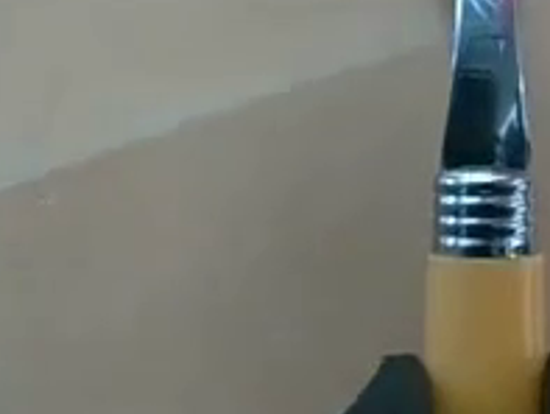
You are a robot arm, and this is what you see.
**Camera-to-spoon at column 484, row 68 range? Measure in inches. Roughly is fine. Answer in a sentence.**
I'd say 4 inches.

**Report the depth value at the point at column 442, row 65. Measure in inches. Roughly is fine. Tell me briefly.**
Roughly 4 inches from the viewpoint.

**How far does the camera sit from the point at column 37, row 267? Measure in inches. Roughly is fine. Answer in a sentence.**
It's roughly 4 inches from the lens.

